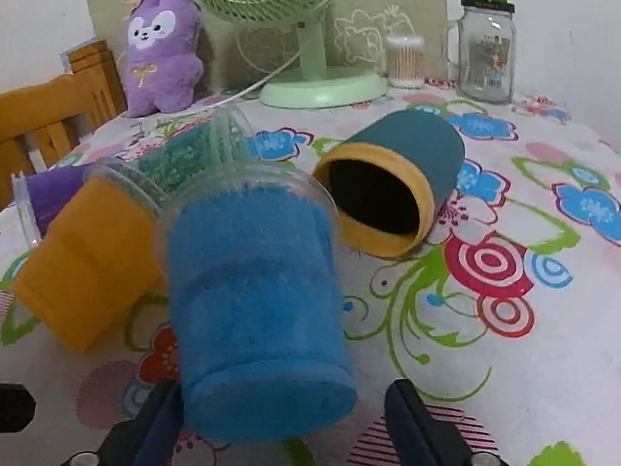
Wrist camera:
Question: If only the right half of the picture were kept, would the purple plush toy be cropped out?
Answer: yes

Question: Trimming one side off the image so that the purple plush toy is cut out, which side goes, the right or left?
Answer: left

